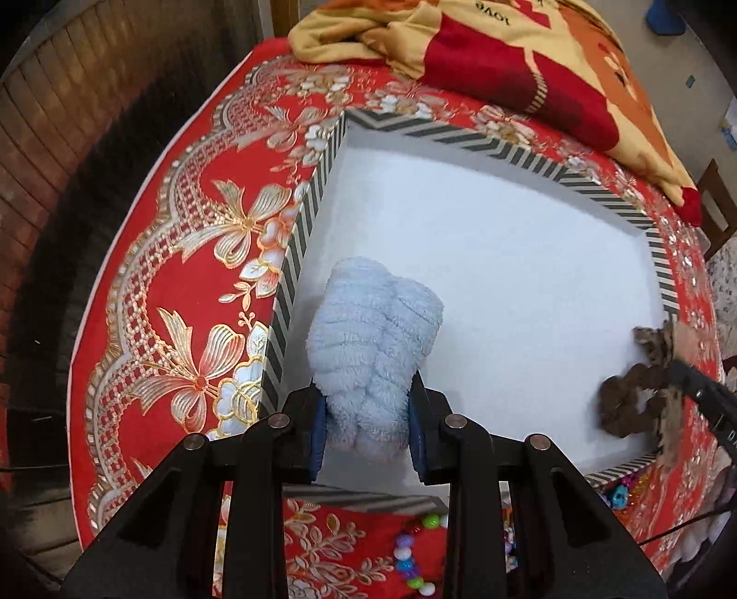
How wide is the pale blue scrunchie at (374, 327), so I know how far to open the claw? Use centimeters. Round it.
Maybe 4 centimeters.

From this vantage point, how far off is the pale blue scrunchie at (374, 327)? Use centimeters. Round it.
Roughly 11 centimeters.

